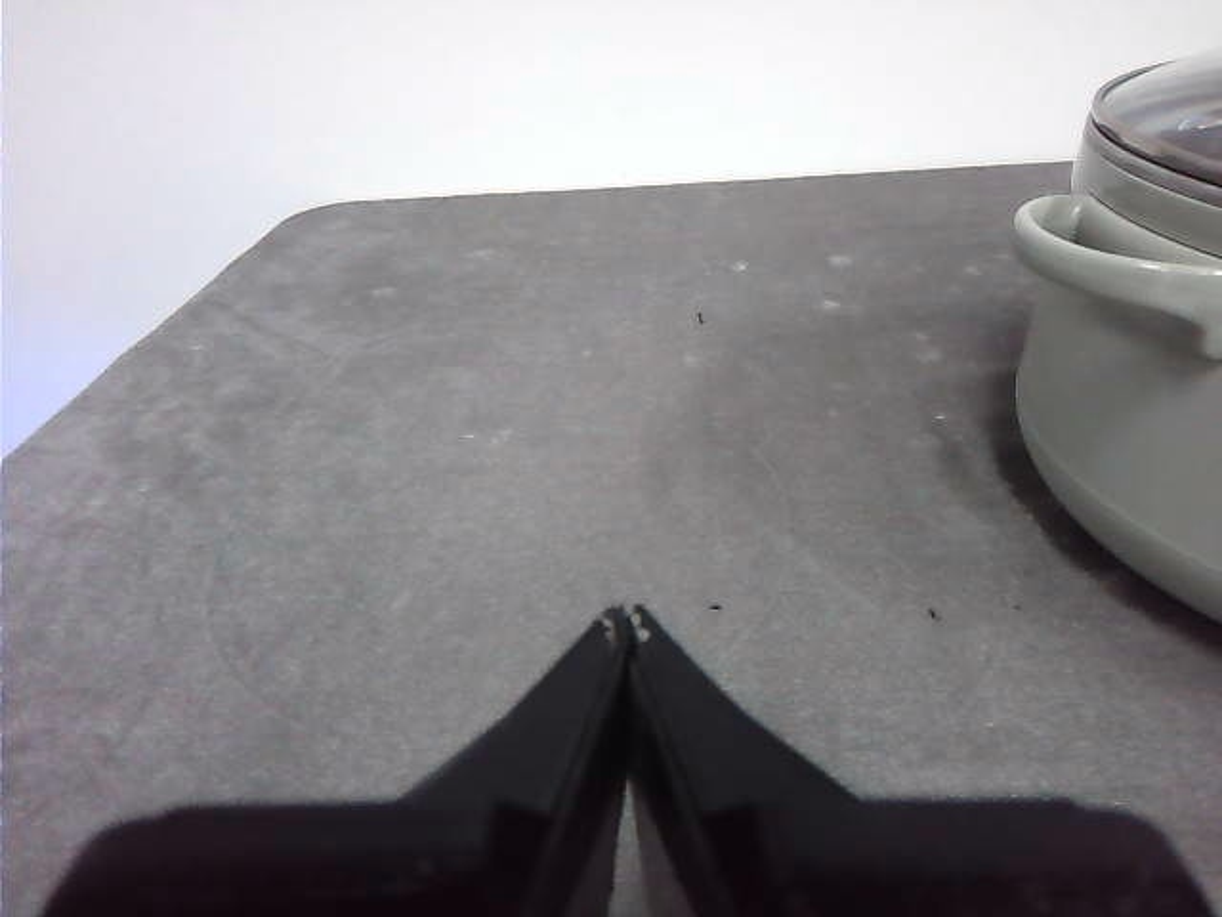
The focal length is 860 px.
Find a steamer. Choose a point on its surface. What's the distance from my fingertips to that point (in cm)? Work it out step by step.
Where the fingertips would meet: pixel (624, 634), depth ~ 13.3 cm
Steamer: pixel (1131, 363), depth ~ 25.9 cm
Forward = object depth - fingertip depth = 25.9 - 13.3 = 12.6 cm
Right of the fingertips ~ 15.0 cm
Down from the fingertips ~ -5.5 cm
Straight-line distance = sqrt(forward**2 + right**2 + down**2) = sqrt(12.6**2 + 15.0**2 + (-5.5)**2) = 20.3 cm
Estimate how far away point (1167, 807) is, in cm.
23.2
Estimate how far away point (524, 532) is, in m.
0.35
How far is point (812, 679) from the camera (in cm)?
27.9
